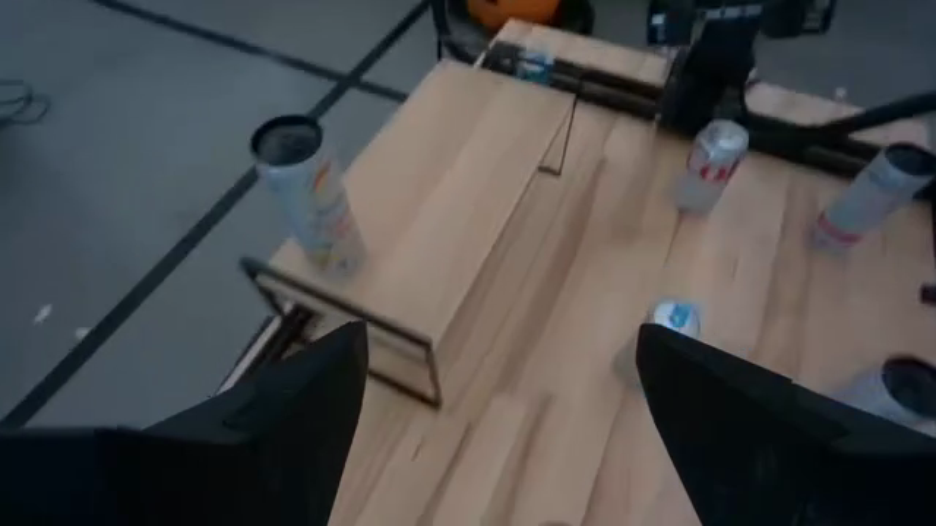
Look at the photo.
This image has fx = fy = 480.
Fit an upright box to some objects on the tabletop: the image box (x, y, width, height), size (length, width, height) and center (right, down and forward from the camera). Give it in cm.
1. silver soda can: [252, 115, 112, 164]; [5.8, 5.5, 30.1]; [-12.9, -0.6, 47.8] cm

